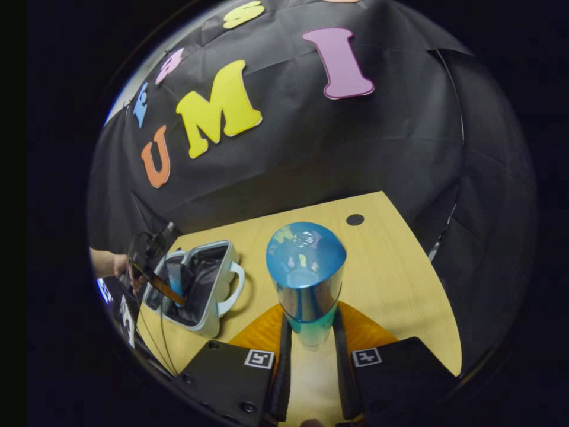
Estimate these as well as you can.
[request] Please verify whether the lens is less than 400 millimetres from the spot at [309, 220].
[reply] No
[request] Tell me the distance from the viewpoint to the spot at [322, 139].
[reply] 609 millimetres
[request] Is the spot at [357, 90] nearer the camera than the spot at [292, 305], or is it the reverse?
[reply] The spot at [292, 305]
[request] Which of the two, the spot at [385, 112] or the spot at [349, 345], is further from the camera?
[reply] The spot at [385, 112]
